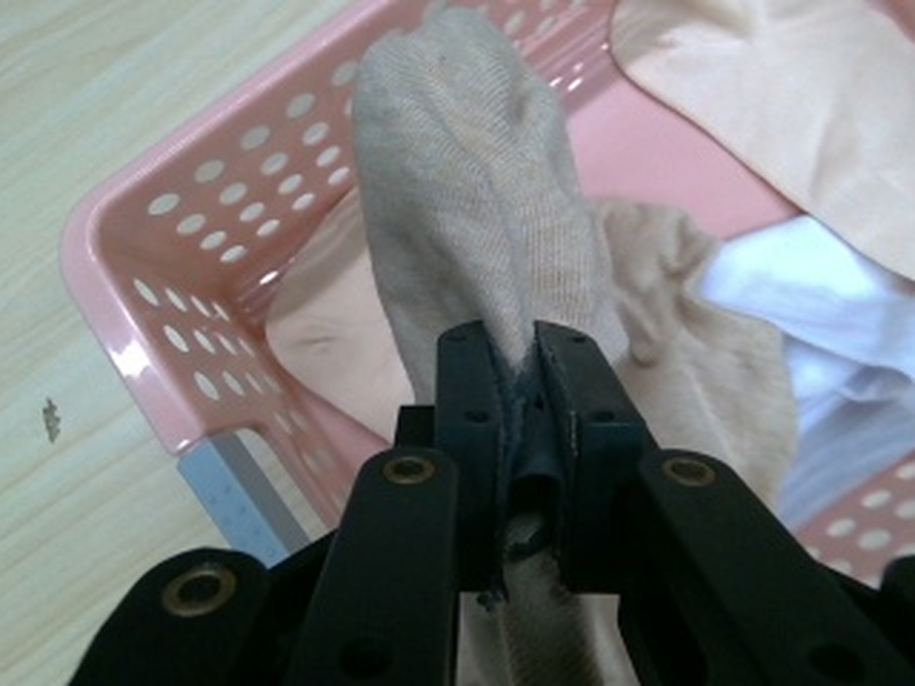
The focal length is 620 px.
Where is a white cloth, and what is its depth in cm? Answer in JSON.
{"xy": [902, 355], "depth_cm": 18.3}
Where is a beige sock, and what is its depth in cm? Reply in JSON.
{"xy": [879, 144], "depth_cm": 22.7}
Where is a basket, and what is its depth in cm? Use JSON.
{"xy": [190, 230], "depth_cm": 18.2}
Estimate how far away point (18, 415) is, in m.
0.230
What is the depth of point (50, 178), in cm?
23.9
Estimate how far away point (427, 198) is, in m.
0.109
